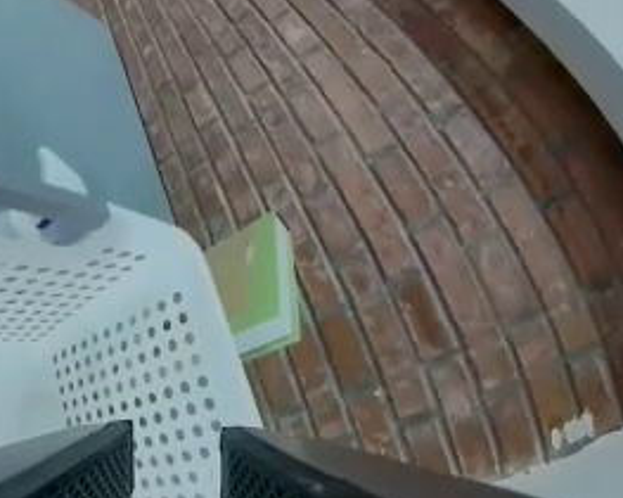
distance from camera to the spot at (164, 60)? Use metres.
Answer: 0.758 m
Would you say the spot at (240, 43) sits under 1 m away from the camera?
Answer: yes
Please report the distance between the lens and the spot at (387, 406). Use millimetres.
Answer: 508 mm
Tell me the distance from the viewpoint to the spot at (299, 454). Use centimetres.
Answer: 9.5 cm
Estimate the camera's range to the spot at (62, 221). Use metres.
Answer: 0.154 m
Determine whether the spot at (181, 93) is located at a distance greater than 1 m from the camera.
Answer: no
